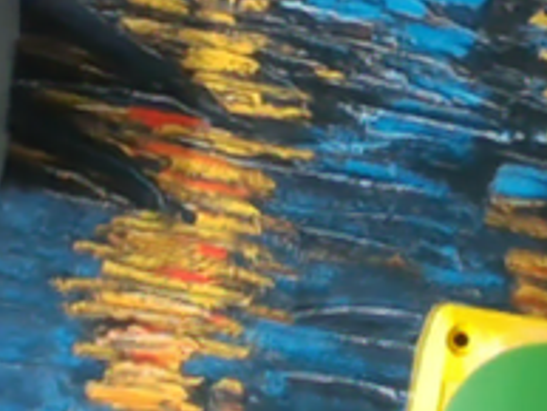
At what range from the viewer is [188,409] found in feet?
1.33

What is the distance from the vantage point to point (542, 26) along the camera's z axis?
408 millimetres

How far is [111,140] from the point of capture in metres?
0.42

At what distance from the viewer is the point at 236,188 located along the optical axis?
0.41 m

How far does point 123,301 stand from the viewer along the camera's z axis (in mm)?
411

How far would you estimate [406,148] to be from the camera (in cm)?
40.8

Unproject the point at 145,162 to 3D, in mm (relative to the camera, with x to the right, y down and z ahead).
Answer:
(-41, -14, 414)

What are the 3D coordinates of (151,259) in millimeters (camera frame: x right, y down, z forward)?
(-39, 17, 412)

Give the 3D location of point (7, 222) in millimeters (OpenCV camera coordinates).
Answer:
(-86, 5, 416)

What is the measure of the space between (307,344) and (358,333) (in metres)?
0.02

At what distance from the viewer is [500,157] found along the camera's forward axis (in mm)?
406

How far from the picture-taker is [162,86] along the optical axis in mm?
416

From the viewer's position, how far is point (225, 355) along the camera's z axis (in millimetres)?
407

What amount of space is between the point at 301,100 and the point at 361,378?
0.298ft
